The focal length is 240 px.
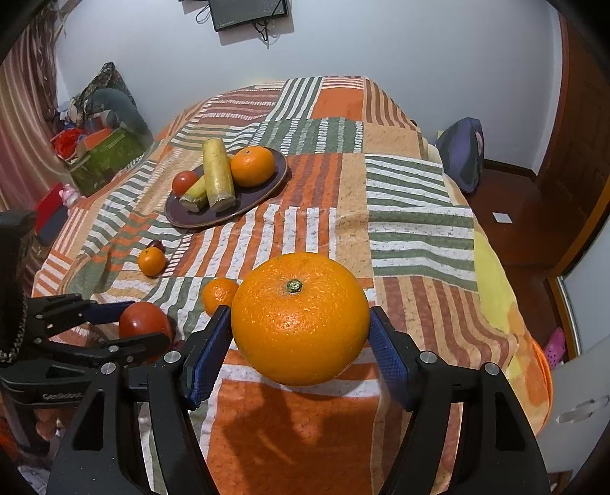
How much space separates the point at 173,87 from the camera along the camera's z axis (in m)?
1.056

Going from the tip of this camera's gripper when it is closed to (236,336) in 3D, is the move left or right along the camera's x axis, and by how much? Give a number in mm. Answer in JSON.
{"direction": "left", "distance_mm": 28}

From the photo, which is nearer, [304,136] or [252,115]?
[304,136]

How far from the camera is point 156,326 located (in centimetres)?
15.3

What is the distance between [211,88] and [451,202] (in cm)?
142.9

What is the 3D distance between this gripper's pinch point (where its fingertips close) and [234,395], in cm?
8.0

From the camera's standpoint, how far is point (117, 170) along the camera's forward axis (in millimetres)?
1141

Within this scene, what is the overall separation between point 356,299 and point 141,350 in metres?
0.141

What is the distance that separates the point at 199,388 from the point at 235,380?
0.313ft

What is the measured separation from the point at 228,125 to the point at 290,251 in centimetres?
40.5

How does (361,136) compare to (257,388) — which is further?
(361,136)

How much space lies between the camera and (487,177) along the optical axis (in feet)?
3.844

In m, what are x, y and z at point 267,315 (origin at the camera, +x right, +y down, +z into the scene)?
(-0.012, 0.024, 0.089)

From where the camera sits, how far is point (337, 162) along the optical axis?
1.057 ft

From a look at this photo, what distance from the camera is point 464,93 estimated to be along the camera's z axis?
897 millimetres

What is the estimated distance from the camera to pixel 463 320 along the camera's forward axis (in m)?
0.157

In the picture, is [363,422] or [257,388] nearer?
[363,422]

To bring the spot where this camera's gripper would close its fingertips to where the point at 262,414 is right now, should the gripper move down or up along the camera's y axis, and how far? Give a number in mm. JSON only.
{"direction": "down", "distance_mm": 74}

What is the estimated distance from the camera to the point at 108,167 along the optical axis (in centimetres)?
106.8

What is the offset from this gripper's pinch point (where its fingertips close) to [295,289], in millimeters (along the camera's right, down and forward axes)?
(-2, -22, -37)

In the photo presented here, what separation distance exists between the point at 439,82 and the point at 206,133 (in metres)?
1.314

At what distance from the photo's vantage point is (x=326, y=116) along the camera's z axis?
435mm

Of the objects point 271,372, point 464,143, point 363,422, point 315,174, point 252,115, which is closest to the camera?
point 271,372

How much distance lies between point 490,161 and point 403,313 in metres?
1.836

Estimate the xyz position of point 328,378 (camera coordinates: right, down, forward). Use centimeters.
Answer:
(1.3, 5.4, 9.0)

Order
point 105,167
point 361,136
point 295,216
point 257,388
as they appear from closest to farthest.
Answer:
point 257,388
point 295,216
point 361,136
point 105,167

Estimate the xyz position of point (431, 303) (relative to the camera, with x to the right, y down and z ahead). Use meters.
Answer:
(0.105, 0.041, 0.163)
